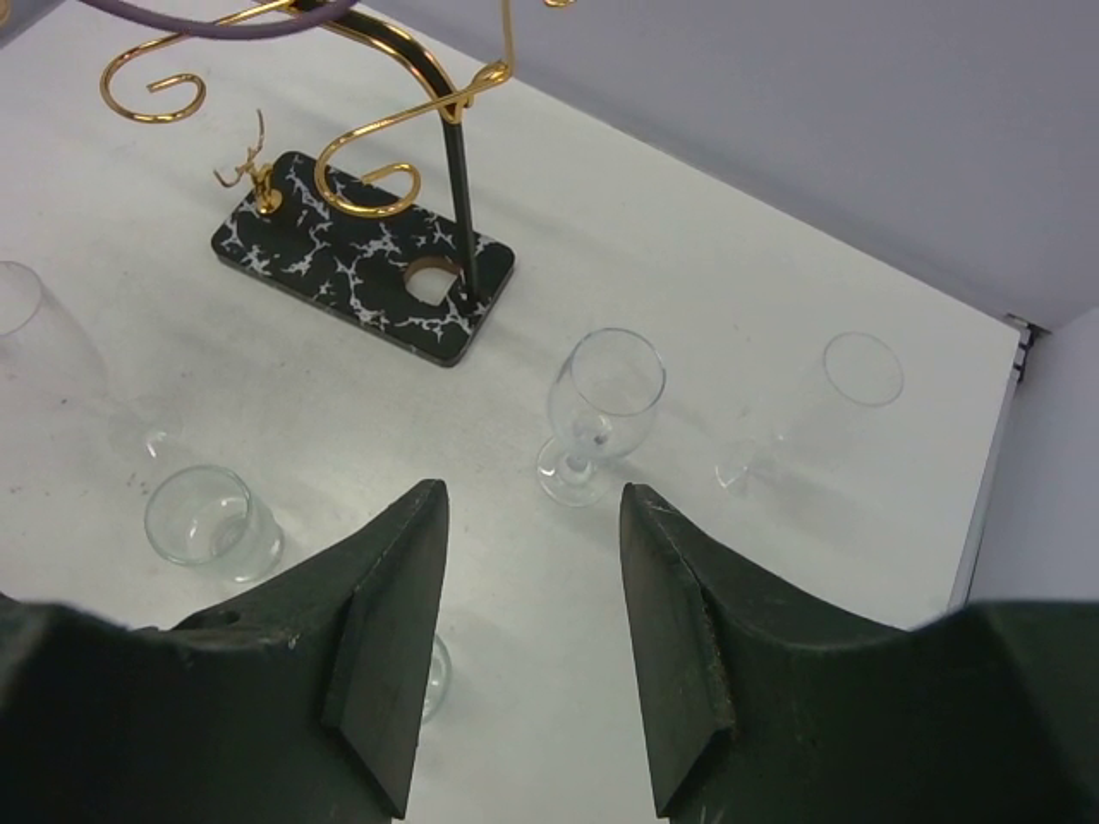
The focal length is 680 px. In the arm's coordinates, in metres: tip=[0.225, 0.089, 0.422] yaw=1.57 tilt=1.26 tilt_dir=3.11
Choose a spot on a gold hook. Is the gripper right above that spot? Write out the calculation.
Gold hook: at (493, 72)
Going straight down, the gripper lands at: (489, 637)
Gap right in the image ≈ -0.013 m
Gap up in the image ≈ 0.289 m
Image right, in the arm's axes = (cos(yaw), sin(yaw)) = (cos(1.57), sin(1.57)) = (0.001, 1.000)
Image up, in the arm's axes = (-sin(yaw), cos(yaw)) = (-1.000, 0.001)
Move = gap right · image right + gap up · image up = -0.013 · (0.001, 1.000) + 0.289 · (-1.000, 0.001) = (-0.289, -0.013) m
Target = tip + move = (0.225, 0.089) + (-0.289, -0.013) = (-0.064, 0.076) m
Distance to move = √((-0.289)² + (-0.013)²) = 0.289 m
Lined up (within 0.02 m)? 0.289 ≥ 0.02, so no
